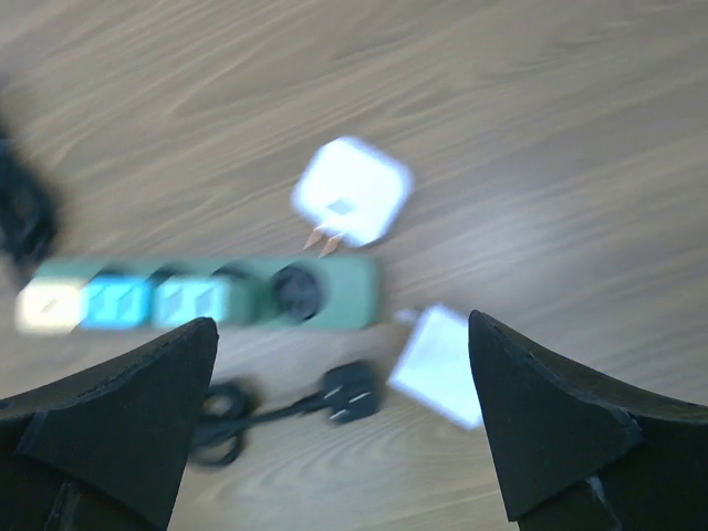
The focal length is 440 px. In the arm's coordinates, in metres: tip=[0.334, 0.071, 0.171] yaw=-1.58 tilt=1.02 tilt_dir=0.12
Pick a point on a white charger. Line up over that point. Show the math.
White charger: pixel (352, 190)
Where the gripper would land: (394, 326)
Offset right in the picture ≈ -0.023 m
Offset up in the picture ≈ 0.088 m
Picture right, in the arm's axes = (cos(yaw), sin(yaw)) = (cos(-1.58), sin(-1.58)) = (-0.009, -1.000)
Picture up, in the arm's axes = (-sin(yaw), cos(yaw)) = (1.000, -0.009)
Move = offset right × picture right + offset up × picture up = -0.023 × (-0.009, -1.000) + 0.088 × (1.000, -0.009) = (0.088, 0.022) m
Target = tip + move = (0.334, 0.071) + (0.088, 0.022) = (0.422, 0.093) m
Distance to move = √(0.088² + 0.022²) = 0.091 m
Lined up before the move (within 0.02 m)? 0.091 ≥ 0.02, so no
